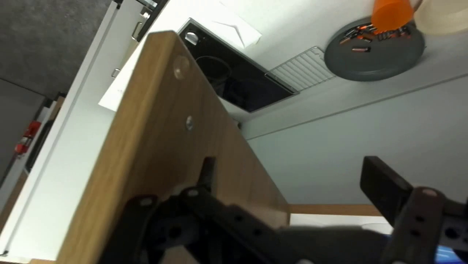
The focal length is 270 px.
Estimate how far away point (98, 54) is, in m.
1.750
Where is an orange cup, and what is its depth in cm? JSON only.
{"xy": [391, 15], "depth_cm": 60.8}
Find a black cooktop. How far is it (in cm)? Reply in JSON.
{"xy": [252, 83], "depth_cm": 106.4}
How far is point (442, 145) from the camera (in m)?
0.663
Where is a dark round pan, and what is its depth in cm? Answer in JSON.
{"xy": [365, 69], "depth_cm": 82.2}
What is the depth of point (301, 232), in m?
0.095
